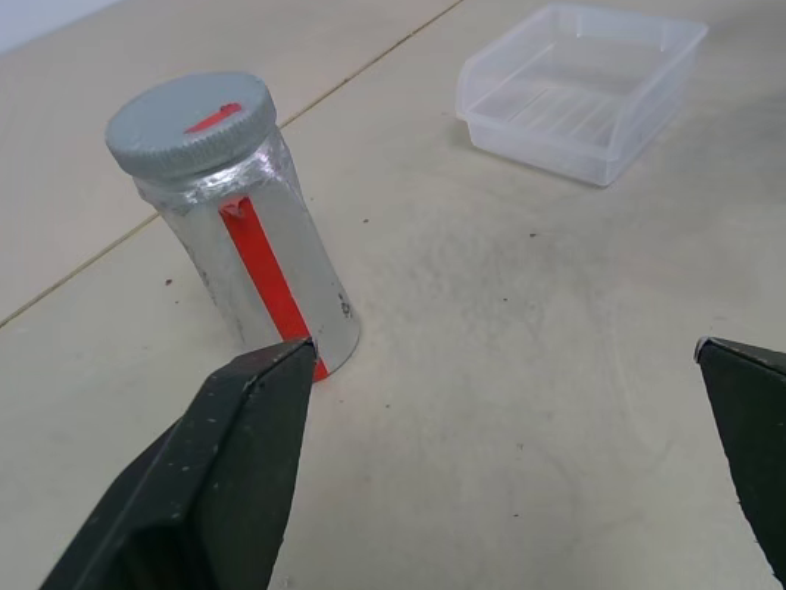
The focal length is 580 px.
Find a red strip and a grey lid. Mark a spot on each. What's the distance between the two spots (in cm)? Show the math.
Red strip: pixel (239, 215), depth ≈ 17.2 cm
Grey lid: pixel (193, 124), depth ≈ 16.2 cm
Offset across the image ≈ 2.6 cm
Depth offset = 17.2 - 16.2 = 1.0 cm
Distance = √(offset across the image² + depth offset²) = √(2.6² + 1.0²) = 2.8 cm
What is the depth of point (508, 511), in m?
0.182
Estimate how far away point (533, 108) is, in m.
0.334
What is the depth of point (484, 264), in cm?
26.0
